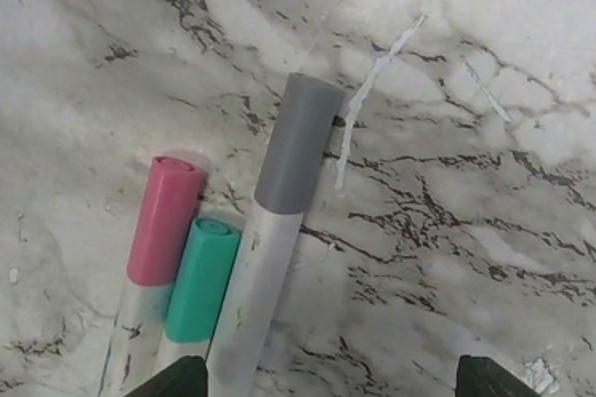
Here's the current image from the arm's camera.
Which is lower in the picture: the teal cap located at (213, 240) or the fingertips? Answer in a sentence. The fingertips are lower in the picture.
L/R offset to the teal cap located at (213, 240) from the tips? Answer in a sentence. Measured left/right from the fingertips, the teal cap located at (213, 240) sits 2.8 centimeters to the left.
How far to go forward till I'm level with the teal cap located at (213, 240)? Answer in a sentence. The along-axis distance from the fingertips to the teal cap located at (213, 240) works out to 2.7 centimeters.
